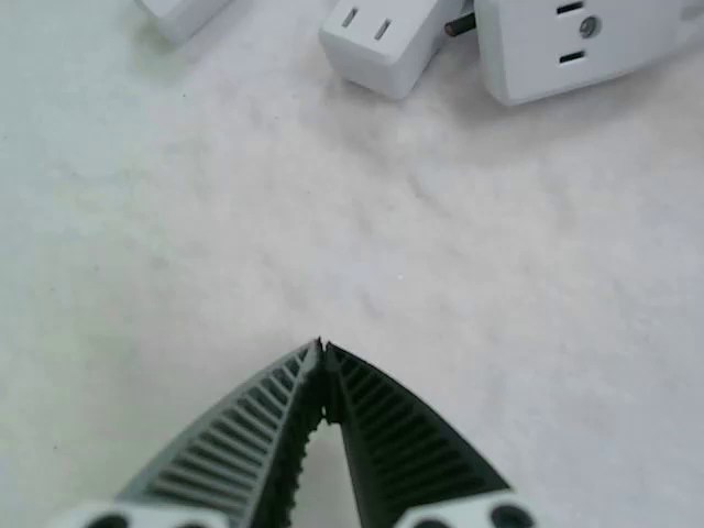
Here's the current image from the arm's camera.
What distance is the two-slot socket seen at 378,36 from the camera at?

14 cm

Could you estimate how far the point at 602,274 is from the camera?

12 cm

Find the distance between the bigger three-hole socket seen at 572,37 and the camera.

12 cm

